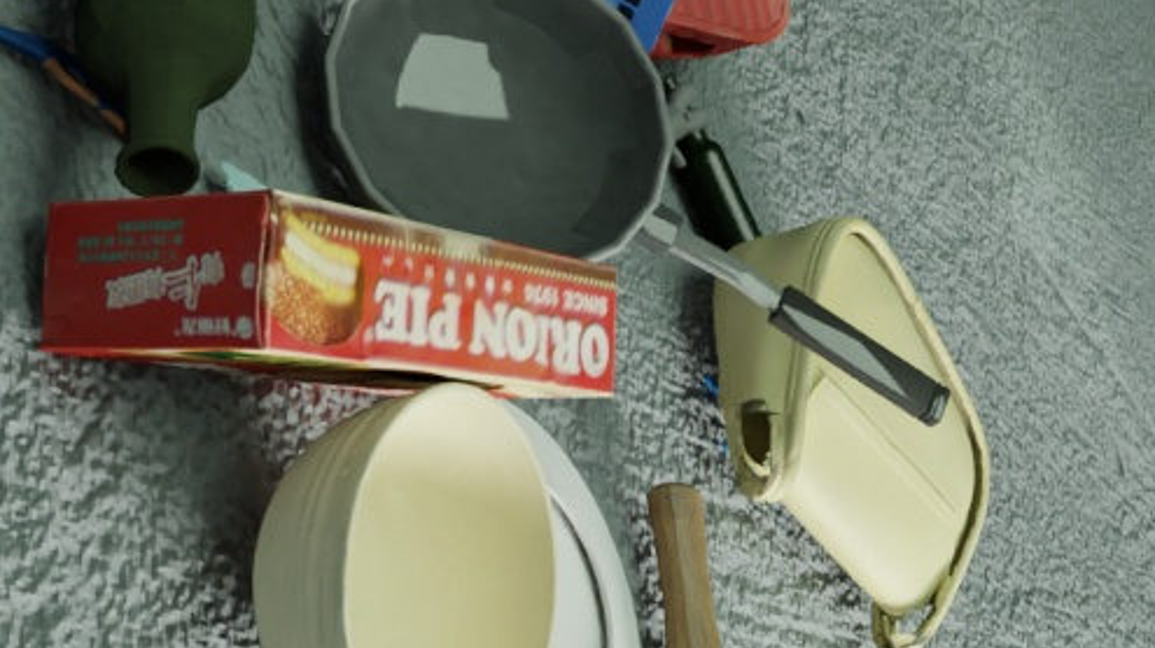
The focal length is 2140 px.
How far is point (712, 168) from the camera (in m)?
1.278
